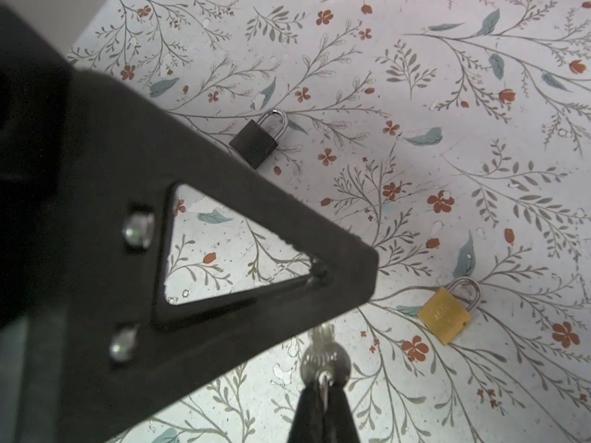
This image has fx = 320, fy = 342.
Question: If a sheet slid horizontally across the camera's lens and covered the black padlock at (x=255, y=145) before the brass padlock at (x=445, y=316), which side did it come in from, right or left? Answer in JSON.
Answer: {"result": "left"}

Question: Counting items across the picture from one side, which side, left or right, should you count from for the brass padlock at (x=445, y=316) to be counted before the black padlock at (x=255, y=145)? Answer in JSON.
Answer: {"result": "right"}

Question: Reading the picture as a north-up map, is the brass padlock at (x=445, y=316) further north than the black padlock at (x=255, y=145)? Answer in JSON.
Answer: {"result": "no"}

